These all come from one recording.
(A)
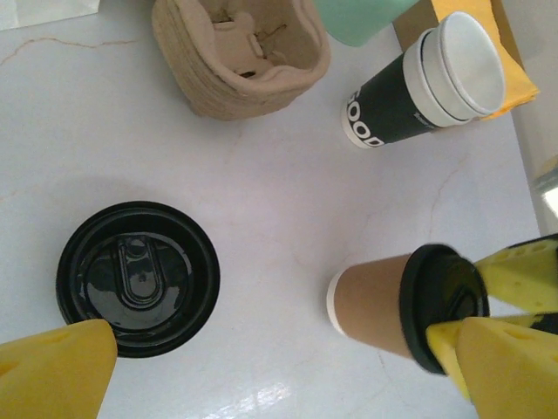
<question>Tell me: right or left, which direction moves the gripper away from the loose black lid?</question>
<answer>right</answer>
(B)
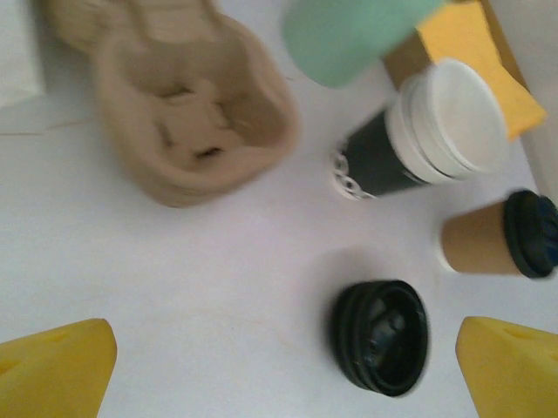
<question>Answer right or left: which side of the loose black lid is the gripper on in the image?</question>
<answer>left</answer>
